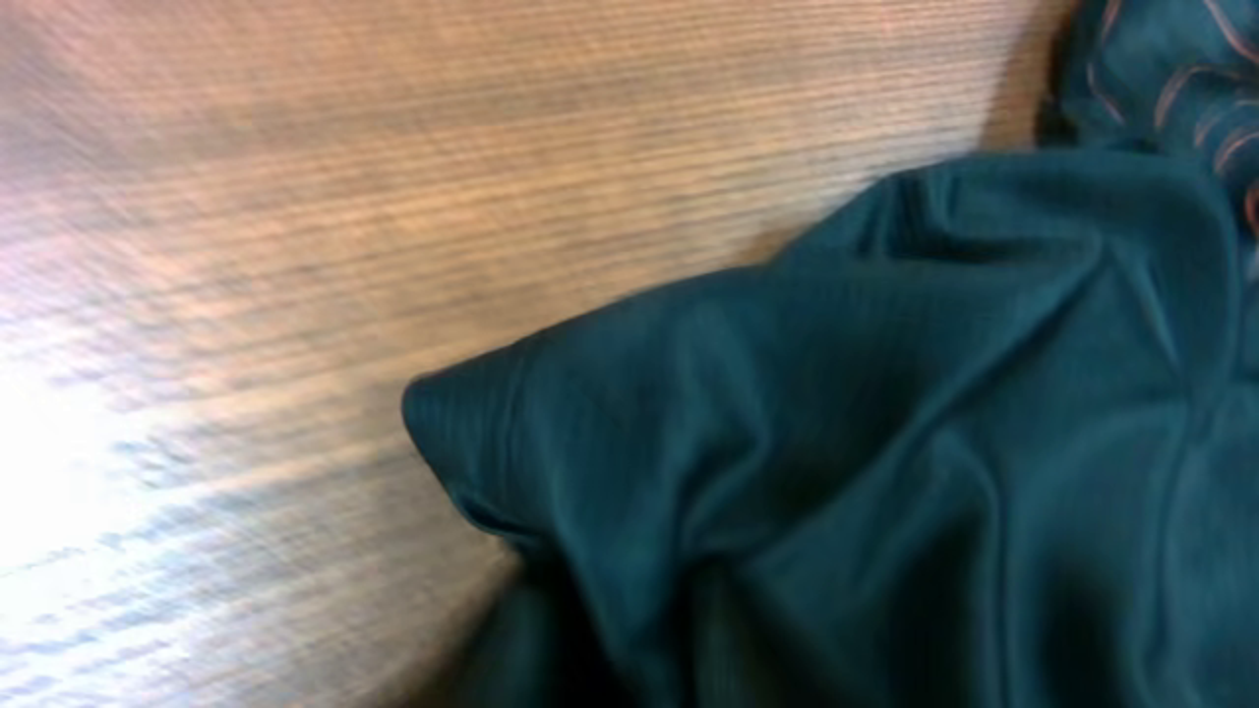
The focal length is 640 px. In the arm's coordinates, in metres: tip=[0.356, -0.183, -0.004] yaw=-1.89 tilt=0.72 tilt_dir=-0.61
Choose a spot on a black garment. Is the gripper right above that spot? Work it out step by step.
Black garment: pixel (858, 472)
Where the gripper would land: (624, 581)
Gap right in the image ≈ 0.045 m
Gap up in the image ≈ 0.017 m
Image right, in the arm's axes = (cos(yaw), sin(yaw)) = (cos(-1.89), sin(-1.89)) = (-0.314, -0.949)
Image up, in the arm's axes = (-sin(yaw), cos(yaw)) = (0.949, -0.314)
Move = gap right × image right + gap up × image up = 0.045 × (-0.314, -0.949) + 0.017 × (0.949, -0.314) = (0.002, -0.048) m
Goal = tip + move = (0.356, -0.183) + (0.002, -0.048) = (0.358, -0.231) m
Distance to move = √(0.002² + (-0.048)²) = 0.048 m
Lined up (within 0.02 m)? 0.048 ≥ 0.02, so no
